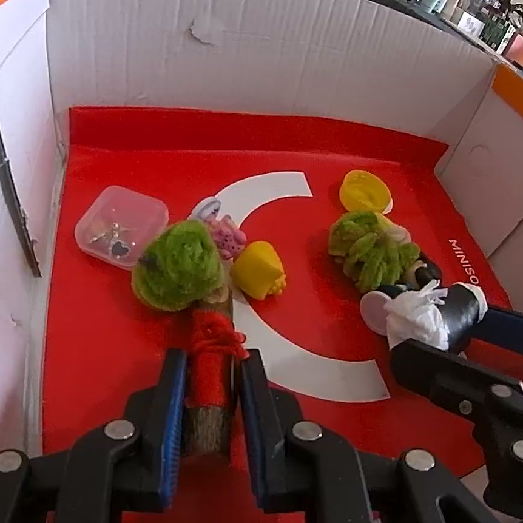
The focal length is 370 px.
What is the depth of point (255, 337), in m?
0.147
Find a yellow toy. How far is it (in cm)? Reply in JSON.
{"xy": [257, 270], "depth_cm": 14.7}
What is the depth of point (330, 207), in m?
0.202
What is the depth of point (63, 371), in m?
0.125
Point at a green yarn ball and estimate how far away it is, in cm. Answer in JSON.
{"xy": [179, 268], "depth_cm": 12.7}
